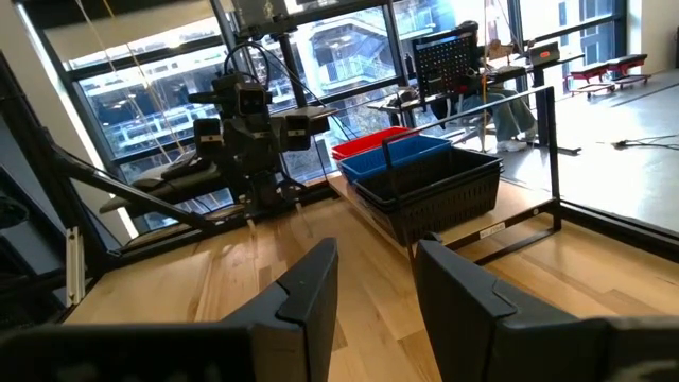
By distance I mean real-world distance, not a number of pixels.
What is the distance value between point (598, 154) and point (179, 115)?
3.820 metres

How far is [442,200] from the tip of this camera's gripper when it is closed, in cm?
29.3

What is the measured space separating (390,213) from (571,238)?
0.744 ft

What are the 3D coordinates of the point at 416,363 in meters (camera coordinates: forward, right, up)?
(0.302, 0.061, -0.152)

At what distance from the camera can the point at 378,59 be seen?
141.34 inches

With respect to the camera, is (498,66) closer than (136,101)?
Yes

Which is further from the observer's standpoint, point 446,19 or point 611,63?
point 611,63

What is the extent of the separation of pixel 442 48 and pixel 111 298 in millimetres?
2358

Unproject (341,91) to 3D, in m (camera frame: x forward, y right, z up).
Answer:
(3.584, -0.065, 1.041)

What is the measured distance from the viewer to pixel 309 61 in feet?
11.355

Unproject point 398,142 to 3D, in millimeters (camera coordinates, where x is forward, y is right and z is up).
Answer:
(595, 88, 84)

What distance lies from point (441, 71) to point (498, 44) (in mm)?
886

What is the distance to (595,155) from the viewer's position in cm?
283.4

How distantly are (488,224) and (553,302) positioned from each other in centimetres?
10.5

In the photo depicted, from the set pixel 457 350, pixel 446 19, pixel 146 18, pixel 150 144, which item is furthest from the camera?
pixel 446 19

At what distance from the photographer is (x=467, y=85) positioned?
8.134 ft

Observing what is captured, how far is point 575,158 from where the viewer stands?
289.2 centimetres

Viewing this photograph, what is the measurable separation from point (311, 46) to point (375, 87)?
30.53 inches

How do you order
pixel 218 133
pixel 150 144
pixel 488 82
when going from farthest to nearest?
pixel 150 144 → pixel 488 82 → pixel 218 133

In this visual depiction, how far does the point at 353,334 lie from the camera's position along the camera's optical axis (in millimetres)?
353

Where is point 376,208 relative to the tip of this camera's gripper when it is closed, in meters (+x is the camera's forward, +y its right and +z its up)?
(0.285, 0.022, -0.001)

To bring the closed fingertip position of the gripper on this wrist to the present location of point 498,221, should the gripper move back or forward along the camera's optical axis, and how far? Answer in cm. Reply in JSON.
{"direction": "forward", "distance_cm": 28.9}

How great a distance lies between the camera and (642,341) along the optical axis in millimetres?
35

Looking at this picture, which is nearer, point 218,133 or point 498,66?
point 218,133

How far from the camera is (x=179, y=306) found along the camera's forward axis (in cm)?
49.0

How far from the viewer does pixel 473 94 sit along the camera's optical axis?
8.515ft

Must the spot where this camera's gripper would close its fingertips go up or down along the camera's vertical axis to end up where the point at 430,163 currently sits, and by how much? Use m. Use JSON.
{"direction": "up", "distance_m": 0.058}
